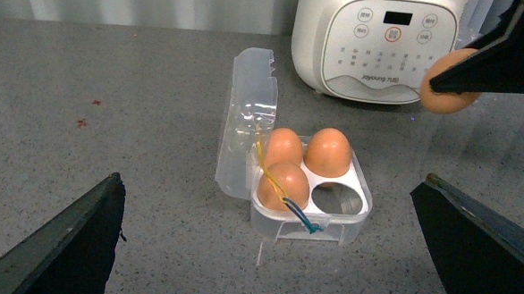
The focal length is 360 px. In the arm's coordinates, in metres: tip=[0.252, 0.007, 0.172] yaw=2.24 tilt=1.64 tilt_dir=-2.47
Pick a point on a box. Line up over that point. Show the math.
Box: at (313, 180)
Where the gripper would land: below the picture
Gap right in the picture ≈ 0.060 m
Gap up in the picture ≈ 0.167 m
Picture right, in the arm's axes = (cos(yaw), sin(yaw)) = (cos(2.24), sin(2.24)) = (-0.620, 0.784)
Picture up, in the arm's axes = (-sin(yaw), cos(yaw)) = (-0.784, -0.620)
Move = gap right * picture right + gap up * picture up = 0.060 * (-0.620, 0.784) + 0.167 * (-0.784, -0.620) = (-0.168, -0.057) m
Target = tip + move = (0.252, 0.007) + (-0.168, -0.057) = (0.084, -0.050) m
Distance to move = sqrt((-0.168)^2 + (-0.057)^2) = 0.177 m
Already lined up (within 0.02 m)? 0.177 >= 0.02, so no
